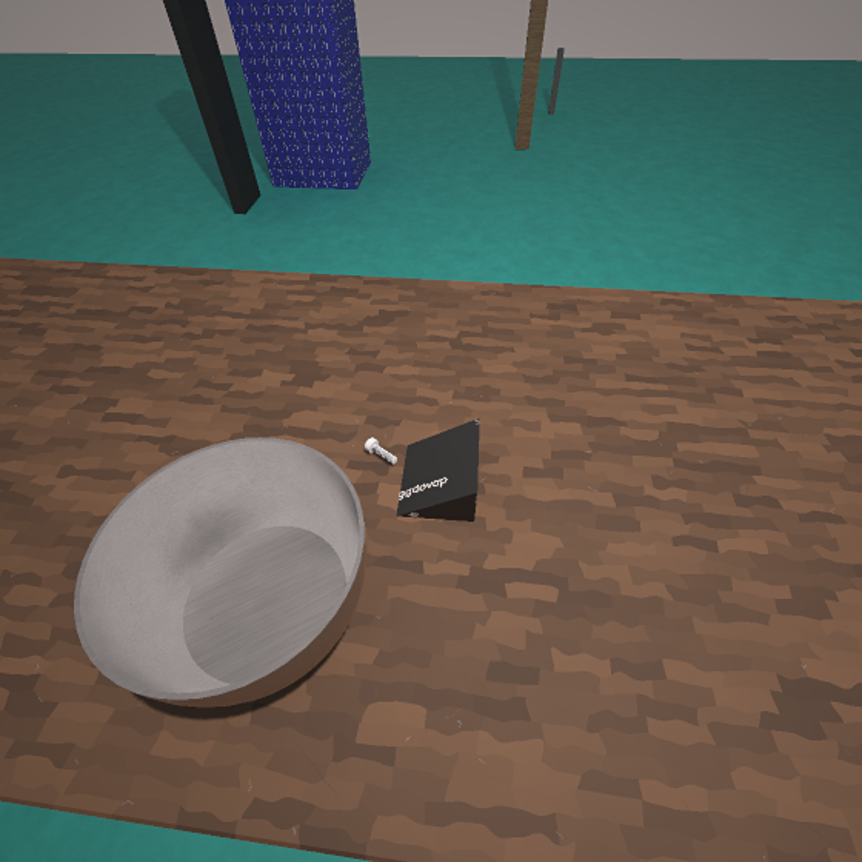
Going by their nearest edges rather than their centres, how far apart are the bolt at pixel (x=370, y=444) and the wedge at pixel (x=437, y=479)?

0.007 metres

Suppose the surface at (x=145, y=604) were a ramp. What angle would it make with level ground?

72°

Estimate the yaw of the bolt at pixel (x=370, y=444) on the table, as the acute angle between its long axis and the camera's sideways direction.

39°

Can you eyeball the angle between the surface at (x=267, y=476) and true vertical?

12°

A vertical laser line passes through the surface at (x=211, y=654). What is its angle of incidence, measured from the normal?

0°

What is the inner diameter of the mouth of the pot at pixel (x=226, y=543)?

0.140 metres

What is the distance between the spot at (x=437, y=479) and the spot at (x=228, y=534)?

0.151 metres

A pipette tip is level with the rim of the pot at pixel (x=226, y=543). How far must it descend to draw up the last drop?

0.074 metres

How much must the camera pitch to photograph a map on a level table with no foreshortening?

40°

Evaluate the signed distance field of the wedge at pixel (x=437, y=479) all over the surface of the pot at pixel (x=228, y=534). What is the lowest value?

0.043 metres

